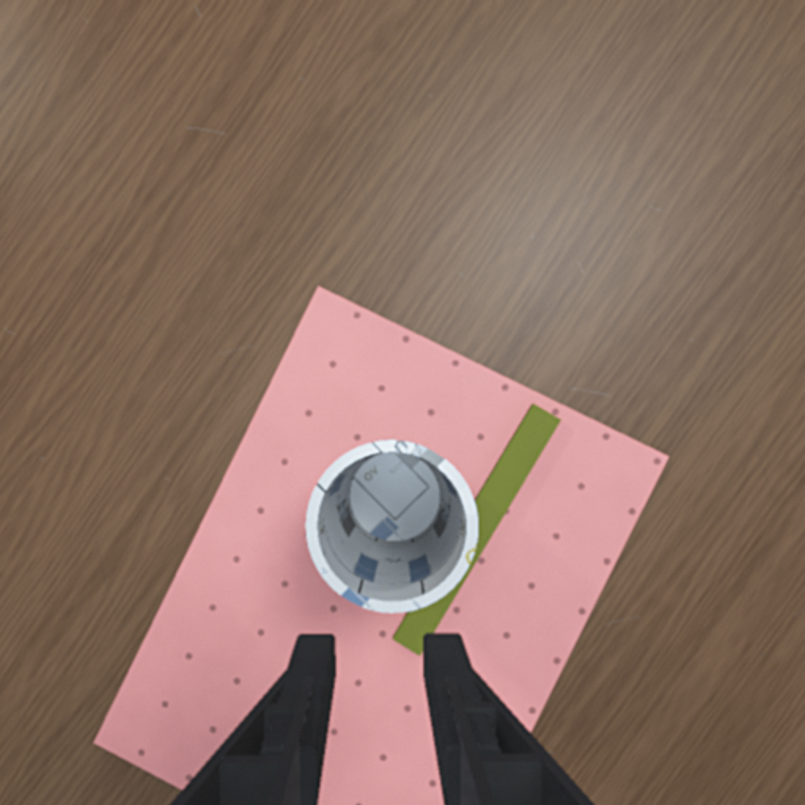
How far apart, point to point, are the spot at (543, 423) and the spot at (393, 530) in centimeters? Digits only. 10.0
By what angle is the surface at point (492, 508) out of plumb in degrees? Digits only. 90
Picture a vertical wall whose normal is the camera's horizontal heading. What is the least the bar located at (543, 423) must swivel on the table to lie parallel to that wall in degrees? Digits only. 59
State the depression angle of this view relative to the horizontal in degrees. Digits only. 87
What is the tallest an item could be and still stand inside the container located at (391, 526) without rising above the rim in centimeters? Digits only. 10.4
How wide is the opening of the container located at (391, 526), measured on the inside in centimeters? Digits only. 5.6
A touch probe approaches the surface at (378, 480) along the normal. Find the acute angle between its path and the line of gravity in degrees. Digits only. 0
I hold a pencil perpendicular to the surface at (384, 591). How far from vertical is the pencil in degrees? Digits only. 90
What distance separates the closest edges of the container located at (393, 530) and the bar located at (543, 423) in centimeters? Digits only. 1.1
